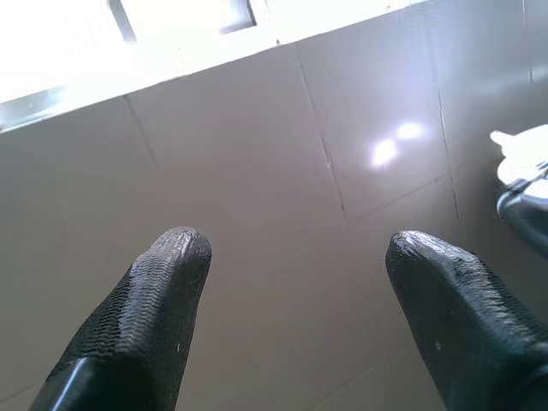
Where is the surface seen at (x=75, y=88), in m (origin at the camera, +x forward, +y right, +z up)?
(0.403, -0.232, 0.134)

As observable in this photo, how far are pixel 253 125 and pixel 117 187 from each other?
16.2 cm

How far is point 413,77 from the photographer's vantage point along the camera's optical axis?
1.592 feet

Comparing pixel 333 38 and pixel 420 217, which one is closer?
pixel 333 38

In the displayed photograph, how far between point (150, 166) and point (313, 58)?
0.227 meters

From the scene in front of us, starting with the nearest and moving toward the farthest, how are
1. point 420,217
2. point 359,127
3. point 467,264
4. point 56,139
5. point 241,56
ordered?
point 467,264
point 56,139
point 241,56
point 359,127
point 420,217

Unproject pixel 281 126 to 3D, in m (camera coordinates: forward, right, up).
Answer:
(0.421, 0.005, 0.094)

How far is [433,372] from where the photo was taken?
7.9 cm

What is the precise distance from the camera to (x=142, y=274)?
7.1cm

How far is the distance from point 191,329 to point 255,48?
36.5 centimetres

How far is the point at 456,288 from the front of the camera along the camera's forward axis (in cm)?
6.9

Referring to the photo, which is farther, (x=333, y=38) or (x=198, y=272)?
(x=333, y=38)

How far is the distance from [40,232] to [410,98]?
18.93 inches

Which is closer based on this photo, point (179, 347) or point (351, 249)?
point (179, 347)

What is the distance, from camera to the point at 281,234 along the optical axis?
0.461m

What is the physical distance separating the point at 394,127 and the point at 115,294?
48.5 cm

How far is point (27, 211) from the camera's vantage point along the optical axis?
13.32 inches

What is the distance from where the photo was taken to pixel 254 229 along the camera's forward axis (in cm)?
44.2

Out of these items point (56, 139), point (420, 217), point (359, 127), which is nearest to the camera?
point (56, 139)

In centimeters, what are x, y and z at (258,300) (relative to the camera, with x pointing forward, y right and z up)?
(47.2, -2.5, -13.0)

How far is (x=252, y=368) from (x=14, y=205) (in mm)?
355

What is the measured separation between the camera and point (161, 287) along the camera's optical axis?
0.224ft

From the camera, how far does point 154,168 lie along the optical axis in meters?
0.374
